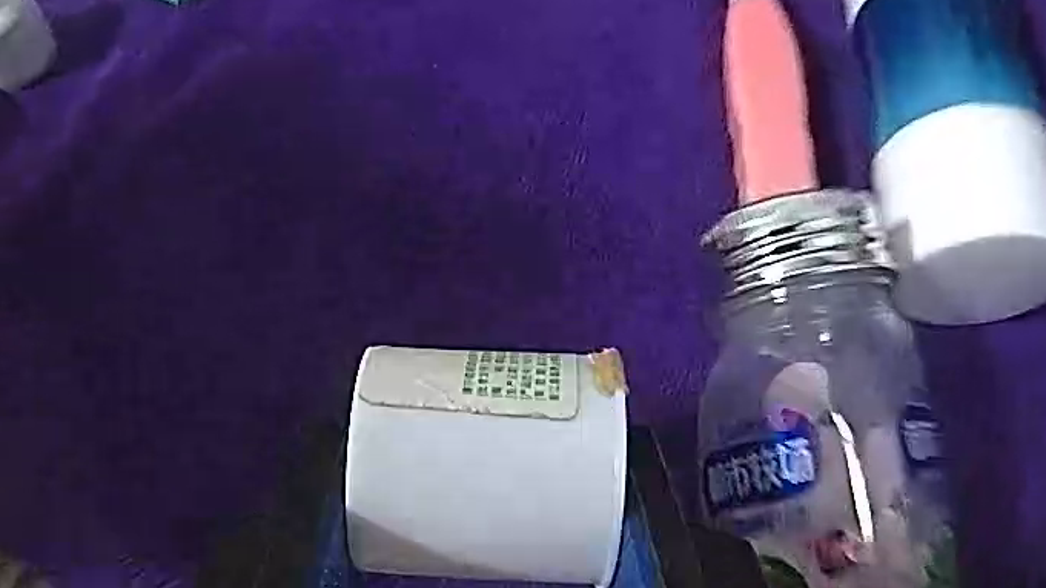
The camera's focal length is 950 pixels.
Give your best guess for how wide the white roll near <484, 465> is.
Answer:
1.2 inches
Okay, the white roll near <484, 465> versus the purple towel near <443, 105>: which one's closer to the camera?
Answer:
the white roll
